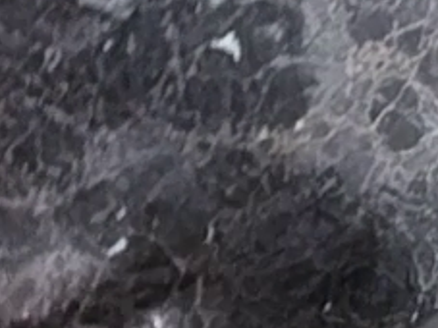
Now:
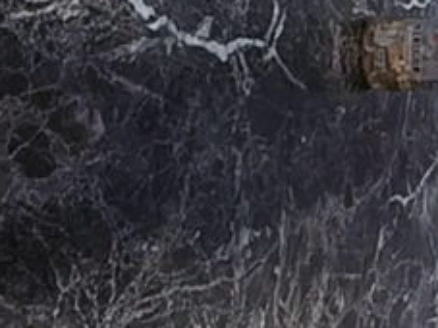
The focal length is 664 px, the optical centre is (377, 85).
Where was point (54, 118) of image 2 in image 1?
[424, 66]
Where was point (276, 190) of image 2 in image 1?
out of view
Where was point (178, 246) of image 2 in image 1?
out of view
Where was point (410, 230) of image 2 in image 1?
out of view
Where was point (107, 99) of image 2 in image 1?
out of view
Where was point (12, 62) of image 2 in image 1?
out of view
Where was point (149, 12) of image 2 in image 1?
out of view
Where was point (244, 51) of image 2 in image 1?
out of view
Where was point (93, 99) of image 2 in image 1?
out of view
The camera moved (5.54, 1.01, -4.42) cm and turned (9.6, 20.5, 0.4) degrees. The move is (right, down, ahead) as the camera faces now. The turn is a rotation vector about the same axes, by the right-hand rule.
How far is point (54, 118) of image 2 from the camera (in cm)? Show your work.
In image 1: (424, 66)
Lens distortion: too large to triangulate
Estimated depth ≈ 18.2 cm
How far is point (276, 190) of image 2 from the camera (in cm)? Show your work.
In image 1: out of view, so can't triangulate
Estimated depth ≈ 32.2 cm
